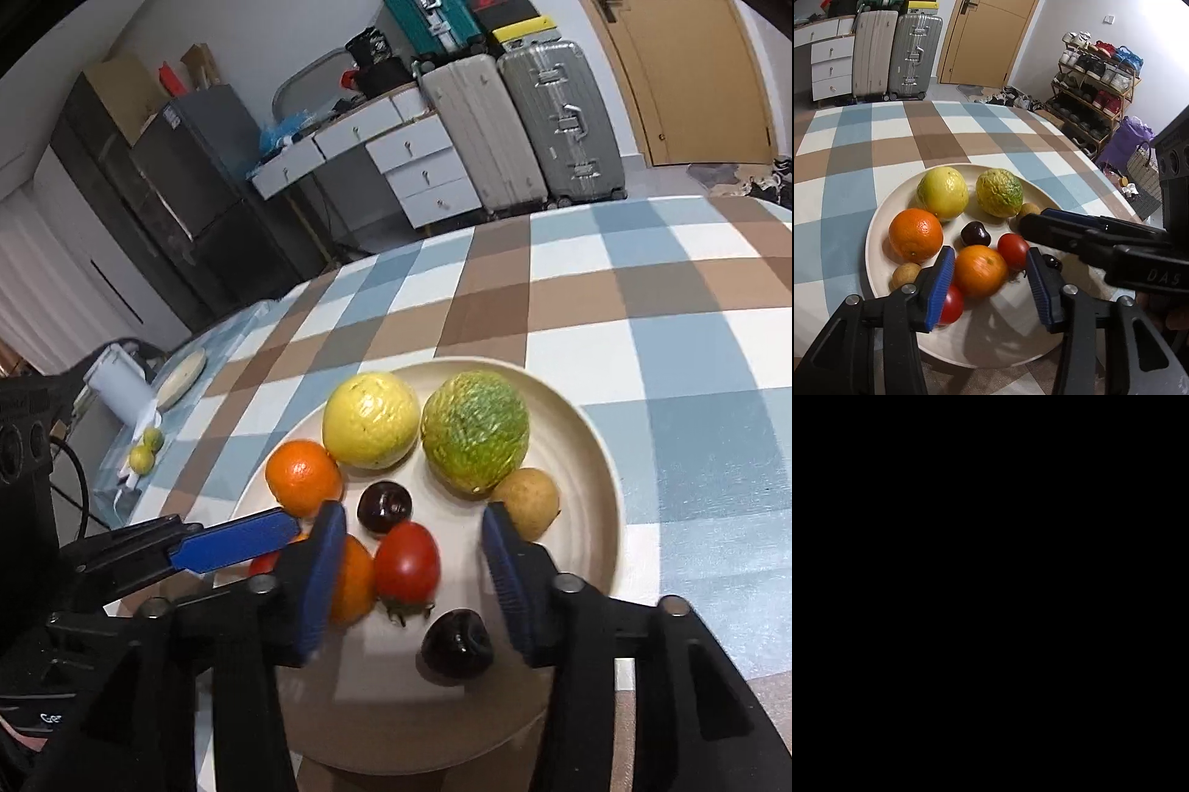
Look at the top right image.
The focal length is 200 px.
Query: Find the distance between the red tomato located at (1013, 251) and the camera. No need to be exact.
Result: 6 inches
Query: For my lab report, what is the width of the green-yellow citrus located at (999, 192)? No need to be exact.
Result: 2 inches
Query: If I'm looking through this camera, how far away is the yellow citrus located at (943, 193)? No need to be exact.
Result: 6 inches
Query: So how far is the orange located at (980, 274) from the green-yellow citrus located at (999, 192)? No need to be exact.
Result: 3 inches
